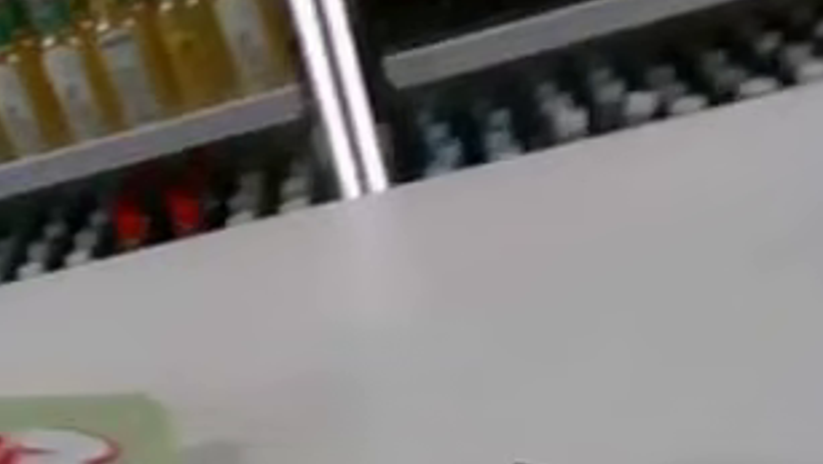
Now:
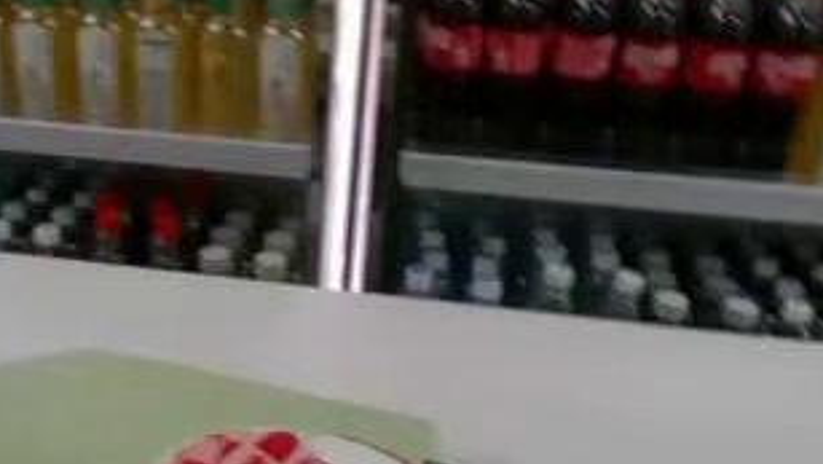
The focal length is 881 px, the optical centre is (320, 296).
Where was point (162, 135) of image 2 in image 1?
[151, 127]
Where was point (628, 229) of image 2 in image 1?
[623, 53]
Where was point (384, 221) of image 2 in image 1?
[391, 132]
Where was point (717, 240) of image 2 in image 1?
[712, 33]
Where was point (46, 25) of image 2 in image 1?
[10, 63]
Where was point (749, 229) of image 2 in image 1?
[738, 10]
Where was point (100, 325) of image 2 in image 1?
[180, 300]
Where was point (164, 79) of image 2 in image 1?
[136, 72]
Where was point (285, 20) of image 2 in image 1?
out of view
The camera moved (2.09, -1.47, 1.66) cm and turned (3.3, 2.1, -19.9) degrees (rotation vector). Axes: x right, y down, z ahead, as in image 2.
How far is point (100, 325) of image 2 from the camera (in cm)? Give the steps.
Same point in image 1: (180, 300)
Lens distortion: small
With the camera's turn undone = (180, 300) rotated by (-3.3, -2.1, 19.9) degrees = (146, 296)
Parallax in x = 146 - 100 = 46 px
Pixels from centre = 146 - 320 = -174 px
Depth = (focal length * move right - pixels from centre * move ahead) / parallax = (881 * 2.09 - (-174) * 1.66) / 46 = (1841.29 - (-288.84)) / 46 = 2130.13 / 46 = 46.3 cm
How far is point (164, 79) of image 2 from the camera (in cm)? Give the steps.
Same point in image 1: (136, 72)
Lens distortion: small
With the camera's turn undone = (136, 72) rotated by (-3.3, -2.1, 19.9) degrees = (184, 69)
Parallax in x = 184 - 164 = 20 px
Pixels from centre = 184 - 320 = -136 px
Depth = (focal length * move right - pixels from centre * move ahead) / parallax = (881 * 2.09 - (-136) * 1.66) / 20 = (1841.29 - (-225.76)) / 20 = 2067.05 / 20 = 103.4 cm
